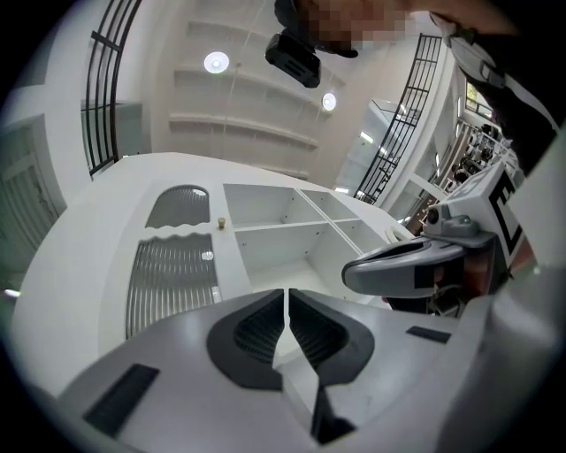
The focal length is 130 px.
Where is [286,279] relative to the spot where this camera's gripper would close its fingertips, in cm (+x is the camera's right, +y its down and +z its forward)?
(-0.1, 17.9, 44.3)

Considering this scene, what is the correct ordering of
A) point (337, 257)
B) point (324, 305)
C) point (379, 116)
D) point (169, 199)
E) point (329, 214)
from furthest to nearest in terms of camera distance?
point (379, 116) → point (329, 214) → point (337, 257) → point (169, 199) → point (324, 305)

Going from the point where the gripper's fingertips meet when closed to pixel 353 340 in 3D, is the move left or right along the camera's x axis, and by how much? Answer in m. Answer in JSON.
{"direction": "right", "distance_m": 0.020}

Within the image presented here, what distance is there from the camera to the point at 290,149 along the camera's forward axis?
436.5 cm

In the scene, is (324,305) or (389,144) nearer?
(324,305)

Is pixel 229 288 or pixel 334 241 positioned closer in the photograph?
pixel 229 288

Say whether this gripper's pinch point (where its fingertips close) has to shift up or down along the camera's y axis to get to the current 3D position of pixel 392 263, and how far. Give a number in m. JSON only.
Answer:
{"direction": "up", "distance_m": 0.024}

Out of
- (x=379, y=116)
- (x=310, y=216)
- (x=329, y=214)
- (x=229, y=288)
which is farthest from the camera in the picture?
(x=379, y=116)

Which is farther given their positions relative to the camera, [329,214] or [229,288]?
[329,214]

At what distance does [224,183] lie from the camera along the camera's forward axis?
0.550 metres

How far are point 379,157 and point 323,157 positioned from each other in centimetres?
218.4

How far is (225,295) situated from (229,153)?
4454mm

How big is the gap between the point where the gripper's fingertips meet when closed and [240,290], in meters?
0.163

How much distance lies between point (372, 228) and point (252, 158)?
14.322 feet

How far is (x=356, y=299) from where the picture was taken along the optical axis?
44.1 cm

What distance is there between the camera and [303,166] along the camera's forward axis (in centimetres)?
507.9

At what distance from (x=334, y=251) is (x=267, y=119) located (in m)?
4.486

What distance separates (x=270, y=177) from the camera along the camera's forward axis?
59.34 inches

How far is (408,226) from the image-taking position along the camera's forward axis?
5.715 m

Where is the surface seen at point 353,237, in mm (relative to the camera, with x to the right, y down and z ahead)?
(401, 71, 735)

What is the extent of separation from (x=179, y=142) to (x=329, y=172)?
5.194m

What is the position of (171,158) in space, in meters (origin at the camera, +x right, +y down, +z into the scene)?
(-1.443, -0.846, 1.266)

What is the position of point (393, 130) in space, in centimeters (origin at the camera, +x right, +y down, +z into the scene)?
(330.9, -293.0, 287.9)

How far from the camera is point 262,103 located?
9.881 feet

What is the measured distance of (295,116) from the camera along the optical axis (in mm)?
3621

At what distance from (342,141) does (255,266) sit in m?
5.287

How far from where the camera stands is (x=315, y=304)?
8.2 cm
